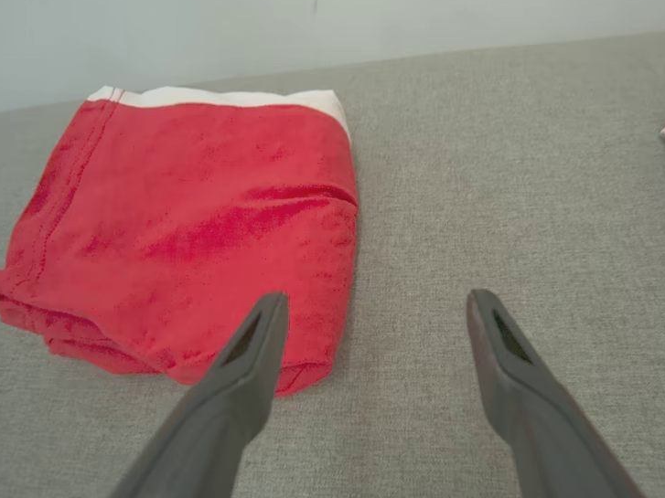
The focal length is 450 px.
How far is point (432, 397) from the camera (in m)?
0.19
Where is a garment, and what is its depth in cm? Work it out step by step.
Position in the image: (189, 220)
Endpoints: (24, 208), (355, 249)
Size in pixels = sqrt((355 - 24)^2 + (249 - 208)^2) = 334 px
True size: about 16.1 cm
Depth = focal length * true size / size in pixels = 450 * 16.1 / 334 = 21.7 cm
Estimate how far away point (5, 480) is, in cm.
19.9
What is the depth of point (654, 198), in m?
0.23
